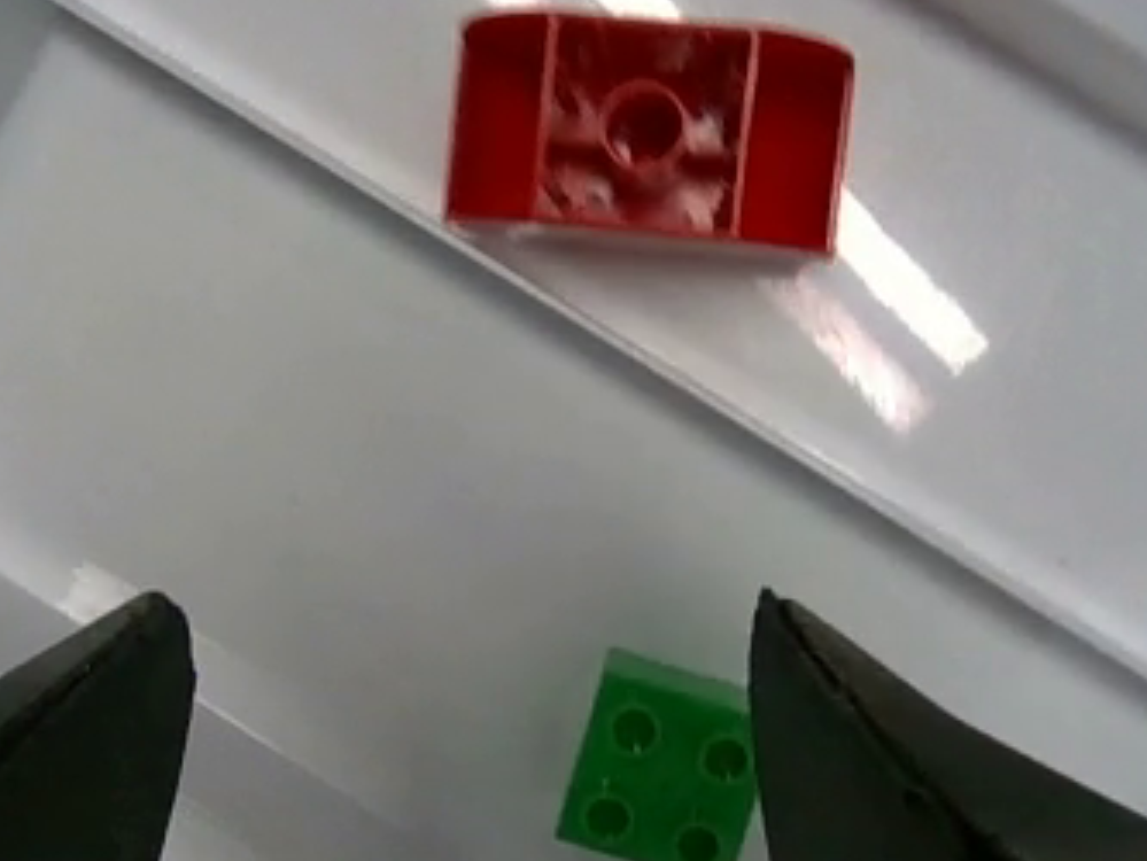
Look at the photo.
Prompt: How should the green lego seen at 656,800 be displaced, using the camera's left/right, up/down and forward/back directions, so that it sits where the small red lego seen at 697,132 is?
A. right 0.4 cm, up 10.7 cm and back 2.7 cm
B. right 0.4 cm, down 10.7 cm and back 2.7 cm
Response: A

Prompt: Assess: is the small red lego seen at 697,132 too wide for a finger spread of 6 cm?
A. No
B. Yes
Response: A

